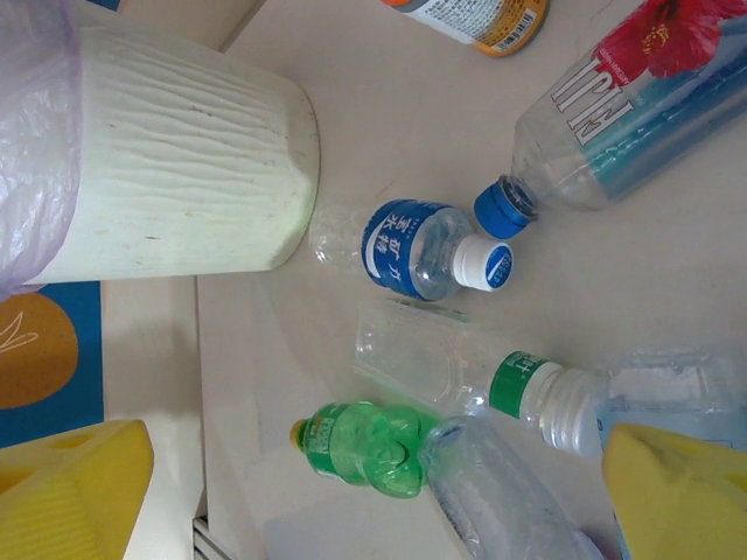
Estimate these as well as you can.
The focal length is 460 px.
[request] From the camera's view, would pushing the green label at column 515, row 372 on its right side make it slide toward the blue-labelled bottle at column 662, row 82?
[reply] no
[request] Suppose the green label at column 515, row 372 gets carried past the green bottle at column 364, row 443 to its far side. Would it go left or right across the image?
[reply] left
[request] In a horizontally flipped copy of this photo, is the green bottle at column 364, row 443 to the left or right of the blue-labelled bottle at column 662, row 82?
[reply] right
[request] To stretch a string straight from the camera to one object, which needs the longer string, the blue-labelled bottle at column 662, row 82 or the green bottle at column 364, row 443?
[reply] the green bottle
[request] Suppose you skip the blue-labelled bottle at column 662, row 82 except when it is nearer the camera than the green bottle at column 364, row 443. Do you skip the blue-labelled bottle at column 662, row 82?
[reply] no
